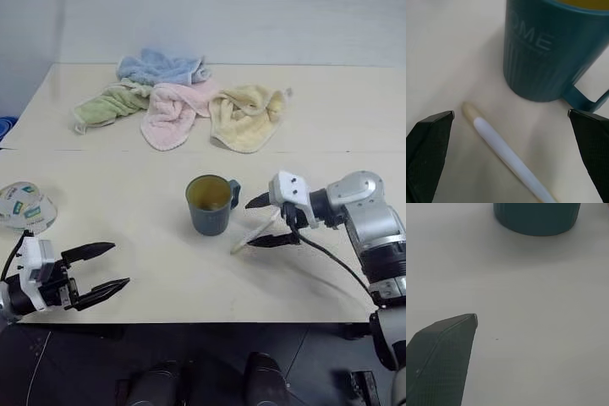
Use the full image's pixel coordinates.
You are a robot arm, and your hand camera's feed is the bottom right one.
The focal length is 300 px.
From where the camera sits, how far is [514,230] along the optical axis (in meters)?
0.229

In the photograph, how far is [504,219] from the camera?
227 millimetres

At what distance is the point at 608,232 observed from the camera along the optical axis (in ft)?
0.760

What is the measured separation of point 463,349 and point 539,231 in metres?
0.152

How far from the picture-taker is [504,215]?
224 millimetres

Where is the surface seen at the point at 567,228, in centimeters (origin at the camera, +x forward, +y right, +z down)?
(22.9, 4.7, -6.0)

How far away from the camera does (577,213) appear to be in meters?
0.231

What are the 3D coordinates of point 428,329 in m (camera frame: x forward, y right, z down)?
(0.082, -0.020, 0.007)

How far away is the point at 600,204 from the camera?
10.42 inches

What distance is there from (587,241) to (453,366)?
171 mm

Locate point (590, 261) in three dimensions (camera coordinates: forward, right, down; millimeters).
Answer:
(203, 59, -30)

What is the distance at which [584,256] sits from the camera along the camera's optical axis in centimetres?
20.8

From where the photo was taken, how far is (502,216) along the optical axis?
227 mm

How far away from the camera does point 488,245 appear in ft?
0.715
